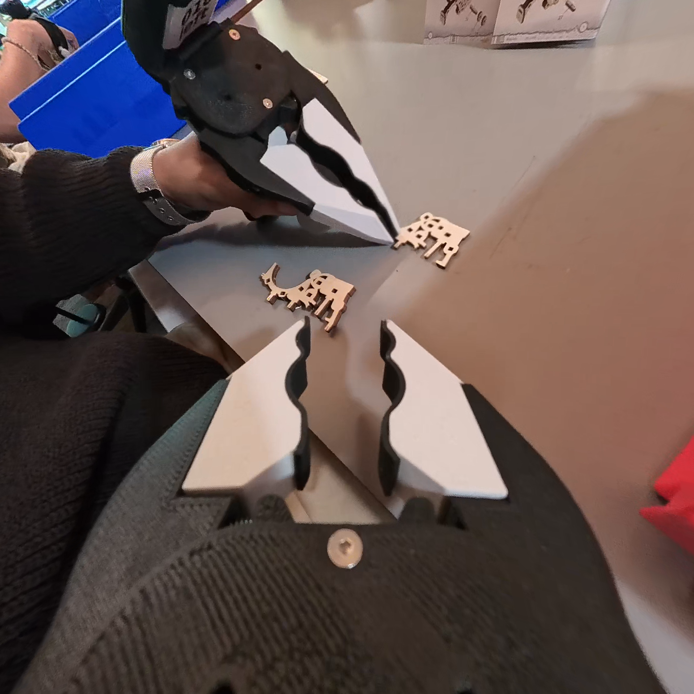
distance from camera to pixel 157,208? I need it in centimetres.

Approximately 24.7 cm.

Which of the two, pixel 286,79 or pixel 614,26, is further from the camera?

I think pixel 614,26.

distance camera pixel 464,351
I need it in centimetres.

About 16.9 cm.

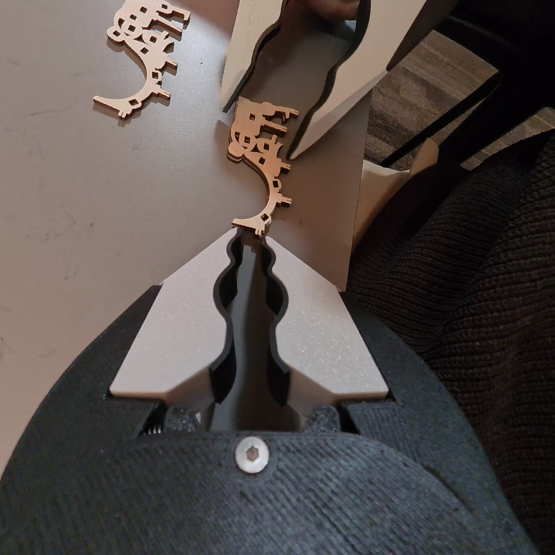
distance from camera to pixel 291,262? I need it in centimetres.

Approximately 11.1 cm.

Which of the two, pixel 379,256 or pixel 189,304, is further from the camera?

I think pixel 379,256.

distance camera pixel 534,74
I need it in centimetres.

About 25.6 cm.

